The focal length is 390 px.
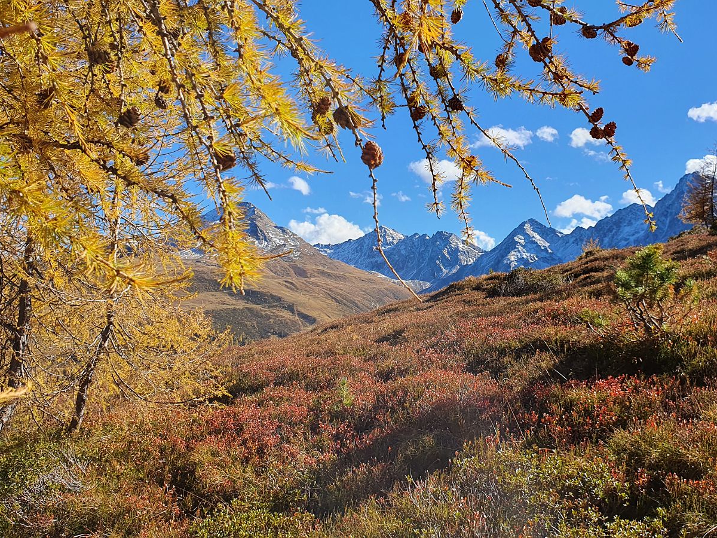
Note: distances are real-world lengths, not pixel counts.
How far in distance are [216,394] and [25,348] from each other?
291cm

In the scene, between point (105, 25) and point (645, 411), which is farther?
point (645, 411)

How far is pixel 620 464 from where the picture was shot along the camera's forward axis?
127 inches

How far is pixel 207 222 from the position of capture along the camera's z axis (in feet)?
5.86

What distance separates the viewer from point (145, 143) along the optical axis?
316 centimetres

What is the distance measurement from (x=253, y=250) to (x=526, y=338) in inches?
266

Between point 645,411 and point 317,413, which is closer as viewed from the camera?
point 645,411

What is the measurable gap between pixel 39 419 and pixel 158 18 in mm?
7851

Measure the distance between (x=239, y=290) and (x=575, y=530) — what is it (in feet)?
9.56

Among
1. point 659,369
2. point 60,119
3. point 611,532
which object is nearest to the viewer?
point 60,119

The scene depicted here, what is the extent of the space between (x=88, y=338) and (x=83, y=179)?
17.4 ft

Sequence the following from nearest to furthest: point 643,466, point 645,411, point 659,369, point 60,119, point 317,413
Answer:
1. point 60,119
2. point 643,466
3. point 645,411
4. point 659,369
5. point 317,413

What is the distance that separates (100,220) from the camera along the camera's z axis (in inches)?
115

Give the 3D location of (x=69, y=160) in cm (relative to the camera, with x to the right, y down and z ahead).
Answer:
(-145, -55, 215)

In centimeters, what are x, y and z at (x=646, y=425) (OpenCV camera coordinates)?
(272, 148, 341)

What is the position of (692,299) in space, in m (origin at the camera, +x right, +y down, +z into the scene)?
(4.63, 0.42, 4.92)

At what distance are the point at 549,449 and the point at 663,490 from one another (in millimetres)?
1024

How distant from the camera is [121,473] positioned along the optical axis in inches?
218

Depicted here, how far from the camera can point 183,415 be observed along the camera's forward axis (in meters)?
7.31

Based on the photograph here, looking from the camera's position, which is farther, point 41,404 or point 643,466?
point 41,404

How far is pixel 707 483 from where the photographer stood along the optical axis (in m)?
2.70

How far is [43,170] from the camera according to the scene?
2164mm

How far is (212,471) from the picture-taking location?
17.4 feet
